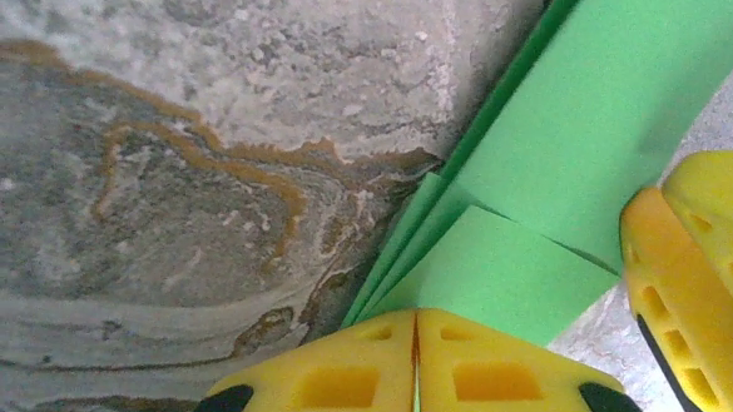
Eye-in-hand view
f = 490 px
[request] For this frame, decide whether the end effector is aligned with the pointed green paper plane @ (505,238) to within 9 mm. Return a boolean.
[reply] False
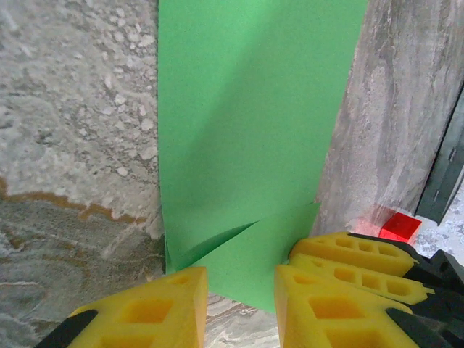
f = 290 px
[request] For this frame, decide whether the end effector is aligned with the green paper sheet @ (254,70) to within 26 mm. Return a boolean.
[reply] False
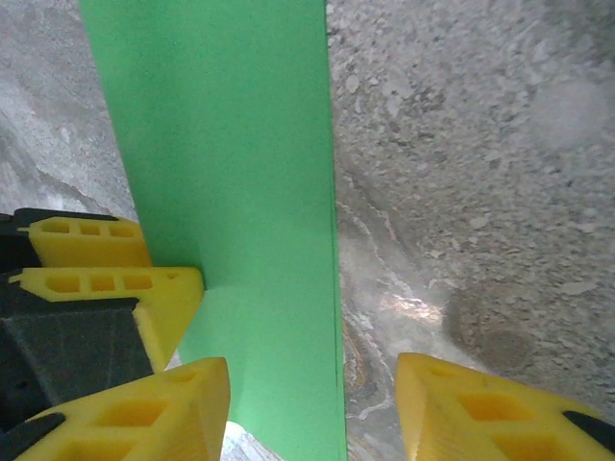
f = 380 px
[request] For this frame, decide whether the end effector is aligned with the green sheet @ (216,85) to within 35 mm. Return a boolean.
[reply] False
